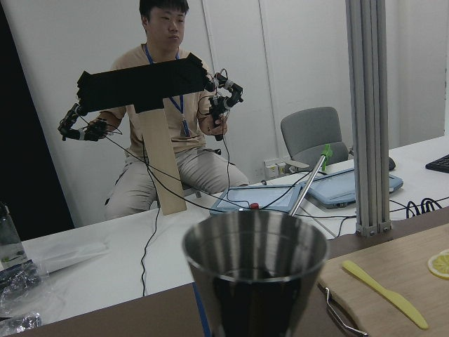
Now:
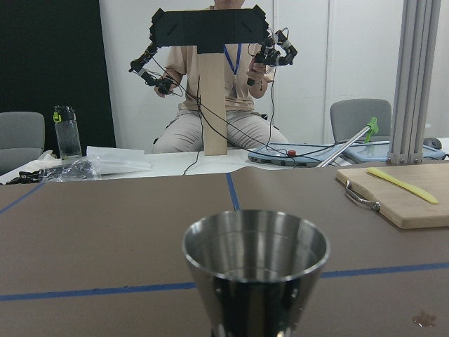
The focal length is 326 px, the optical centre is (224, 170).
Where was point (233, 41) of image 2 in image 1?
[172, 94]
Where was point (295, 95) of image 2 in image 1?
[243, 110]
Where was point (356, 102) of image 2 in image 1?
[304, 114]
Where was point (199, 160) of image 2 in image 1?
[159, 225]
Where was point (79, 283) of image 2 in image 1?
out of view
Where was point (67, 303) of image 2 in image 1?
out of view
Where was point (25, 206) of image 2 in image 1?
out of view
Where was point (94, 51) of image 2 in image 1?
[20, 100]
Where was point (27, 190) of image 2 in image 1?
out of view
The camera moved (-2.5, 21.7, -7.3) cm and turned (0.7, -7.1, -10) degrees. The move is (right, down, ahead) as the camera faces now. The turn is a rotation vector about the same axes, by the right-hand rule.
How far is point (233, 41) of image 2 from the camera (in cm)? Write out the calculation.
In image 1: (172, 94)
Lens distortion: small
Corrected for the turn = (172, 94) rotated by (-0.7, 7.1, 10) degrees = (226, 95)
Shift in y = 95 - 41 = 54 px
Pixels from centre = 95 - 170 = -75 px
Depth = (focal length * move down - pixels from centre * move ahead) / shift = (326 * 21.7 - (-75) * (-7.3)) / 54 = (7074.2 - 547.5) / 54 = 6526.7 / 54 = 120.9 cm
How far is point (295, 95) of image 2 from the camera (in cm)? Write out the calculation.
In image 1: (243, 110)
Lens distortion: small
Corrected for the turn = (243, 110) rotated by (-0.7, 7.1, 10) degrees = (294, 121)
Shift in y = 121 - 95 = 26 px
Pixels from centre = 121 - 170 = -49 px
Depth = (focal length * move down - pixels from centre * move ahead) / shift = (326 * 21.7 - (-49) * (-7.3)) / 26 = (7074.2 - 357.7) / 26 = 6716.5 / 26 = 258.3 cm
